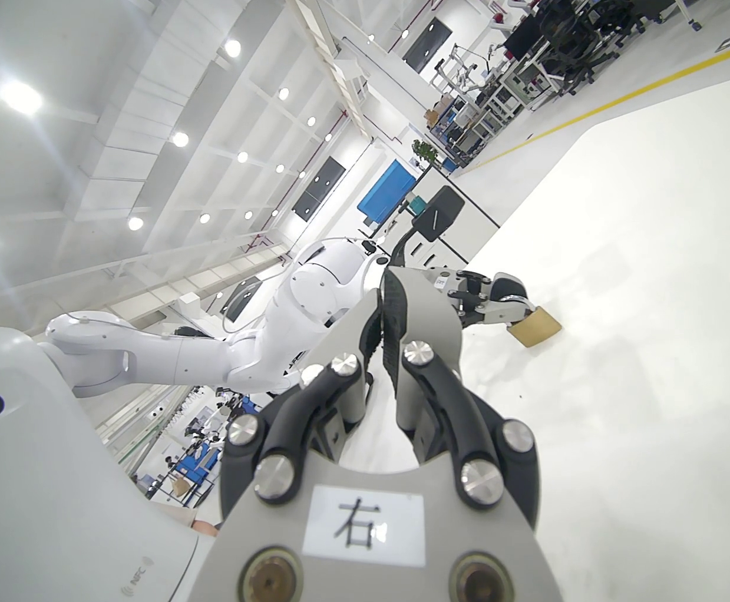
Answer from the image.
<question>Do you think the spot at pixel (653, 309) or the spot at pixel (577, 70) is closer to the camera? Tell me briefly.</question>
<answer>The spot at pixel (653, 309), by the look of it.</answer>
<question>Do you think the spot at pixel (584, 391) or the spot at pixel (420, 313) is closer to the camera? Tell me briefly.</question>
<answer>The spot at pixel (420, 313), by the look of it.</answer>
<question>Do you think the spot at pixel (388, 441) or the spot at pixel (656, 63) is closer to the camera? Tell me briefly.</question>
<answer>The spot at pixel (388, 441), by the look of it.</answer>
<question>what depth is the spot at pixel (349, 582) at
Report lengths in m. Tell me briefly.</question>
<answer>Looks like 0.047 m.</answer>
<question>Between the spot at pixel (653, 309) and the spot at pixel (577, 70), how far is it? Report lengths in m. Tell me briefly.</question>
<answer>About 5.011 m apart.</answer>
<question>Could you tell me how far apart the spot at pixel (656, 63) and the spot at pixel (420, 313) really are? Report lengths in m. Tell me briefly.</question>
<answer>Around 3.560 m, point to point.</answer>
